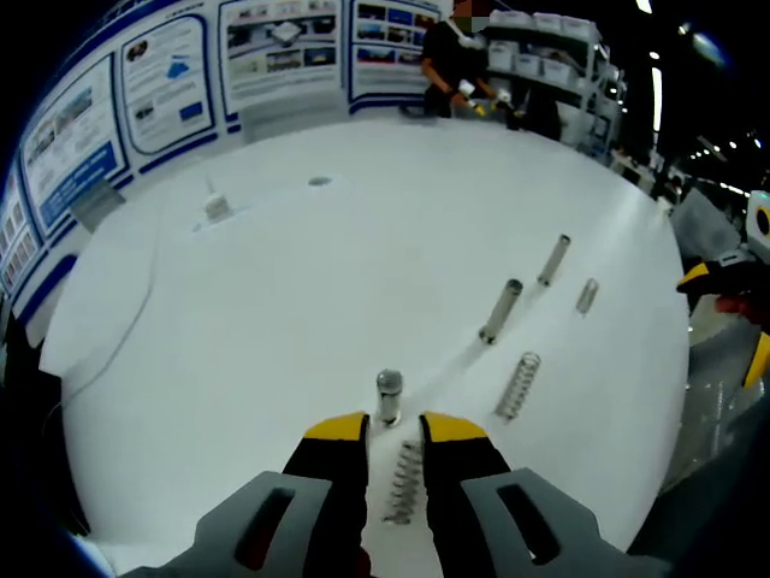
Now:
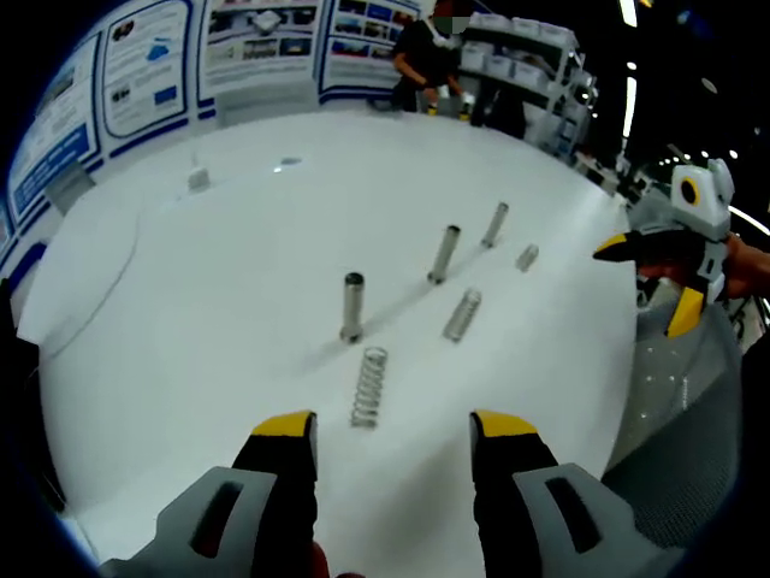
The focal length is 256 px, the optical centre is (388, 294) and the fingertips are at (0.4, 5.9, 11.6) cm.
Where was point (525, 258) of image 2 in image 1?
[585, 297]
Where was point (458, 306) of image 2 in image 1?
[514, 373]
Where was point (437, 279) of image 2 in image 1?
[489, 338]
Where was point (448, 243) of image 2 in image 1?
[506, 301]
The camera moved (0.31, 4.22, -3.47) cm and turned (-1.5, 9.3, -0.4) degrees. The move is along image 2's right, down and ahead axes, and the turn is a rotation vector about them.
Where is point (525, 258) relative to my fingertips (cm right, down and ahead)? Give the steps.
Same point in image 1: (585, 297)
Lens distortion: too large to triangulate
Estimated depth ≈ 27.3 cm
Right of the camera ≈ 16.3 cm
Down from the camera ≈ -4.3 cm
Offset = (right, down, depth) − fingertips = (16.3, -4.3, 27.3) − (0.4, 5.9, 11.6) = (15.9, -10.2, 15.7) cm
Would closing now pinch that exact spot? no
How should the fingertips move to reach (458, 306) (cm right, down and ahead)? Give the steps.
Same point in image 1: (514, 373)
Lens distortion: too large to triangulate
Estimated depth ≈ 20.7 cm
Right of the camera = (x − centre x) × depth ÷ focal length = (458 − 388) × 20.7 ÷ 256 = 5.7 cm
Down from the camera = (y − centre y) × depth ÷ focal length = (306 − 294) × 20.7 ÷ 256 = 1.0 cm
Offset = (right, down, depth) − fingertips = (5.7, 1.0, 20.7) − (0.4, 5.9, 11.6) = (5.3, -4.9, 9.1) cm
Would closing now pinch that exact spot? no
